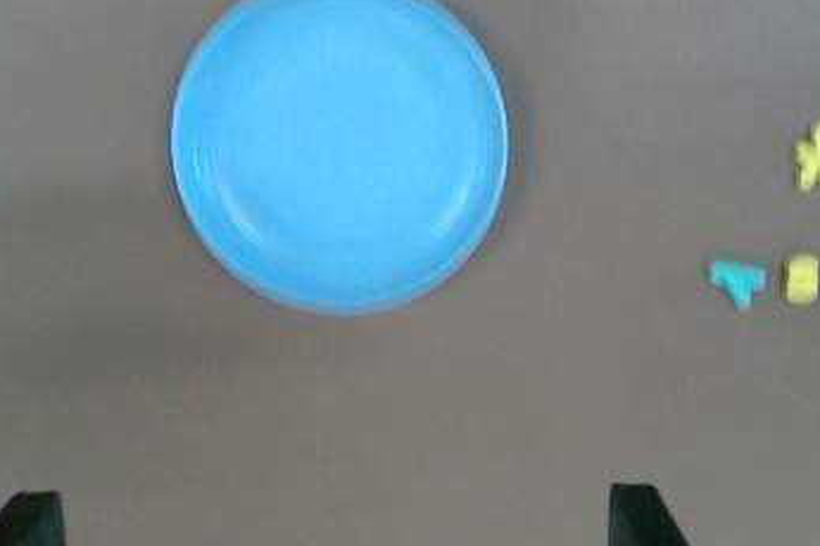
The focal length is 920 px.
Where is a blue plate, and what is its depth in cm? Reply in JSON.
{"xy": [343, 141], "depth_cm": 55.8}
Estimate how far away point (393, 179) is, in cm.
56.1
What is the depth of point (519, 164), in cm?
56.5
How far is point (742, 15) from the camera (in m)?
0.549
